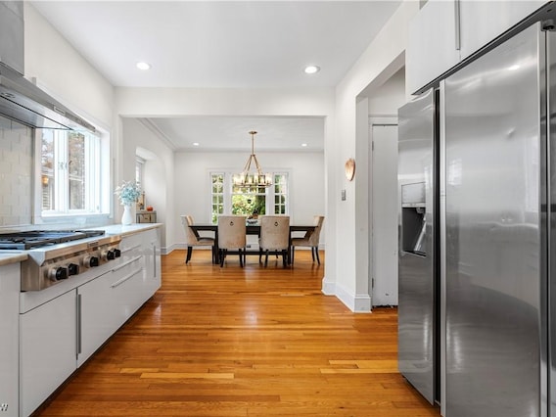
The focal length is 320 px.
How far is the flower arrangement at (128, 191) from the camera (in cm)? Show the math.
Edge pixels: (114, 193), (142, 193)
Physical size ≈ 31.8 cm
Size in the image = 142 - 114 = 28 px
Distance from the camera = focal length × physical size / size in the image = 320 × 31.8 / 28 = 363.4 cm
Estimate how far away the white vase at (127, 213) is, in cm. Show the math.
Edge pixels: (128, 205), (126, 225)
Physical size ≈ 22.9 cm
Size in the image = √((128 - 126)² + (225 - 205)²) = 20 px
Distance from the camera = focal length × physical size / size in the image = 320 × 22.9 / 20 = 366.4 cm
